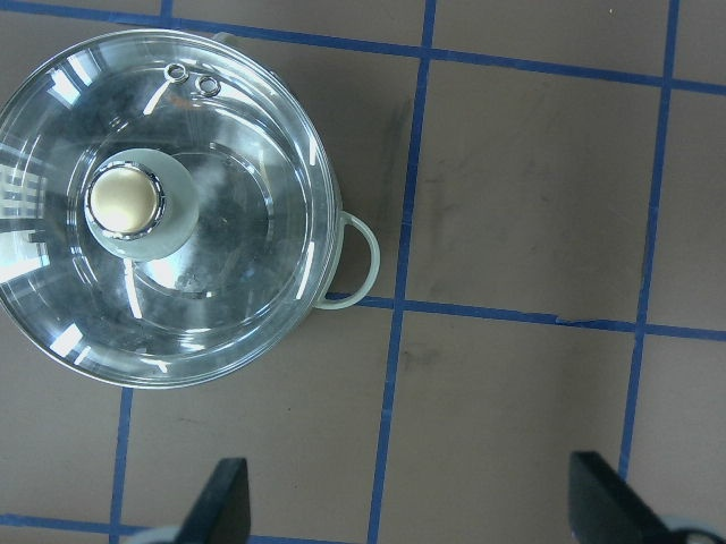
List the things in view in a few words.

Lidded pot, tiled surface, dark gripper fingers

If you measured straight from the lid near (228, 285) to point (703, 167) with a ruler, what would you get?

around 0.461m

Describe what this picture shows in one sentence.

A pot with a clear glass lid and a pale knob sits on brownish-grey tiles with blue grout lines, with two dark gripper fingers at the bottom edge.

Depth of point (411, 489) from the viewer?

around 0.506m

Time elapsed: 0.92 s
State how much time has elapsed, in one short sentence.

The elapsed time is 0.92 s.

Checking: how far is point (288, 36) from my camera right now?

around 0.486m

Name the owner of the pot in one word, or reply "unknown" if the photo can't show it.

Unknown

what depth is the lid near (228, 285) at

around 0.417m

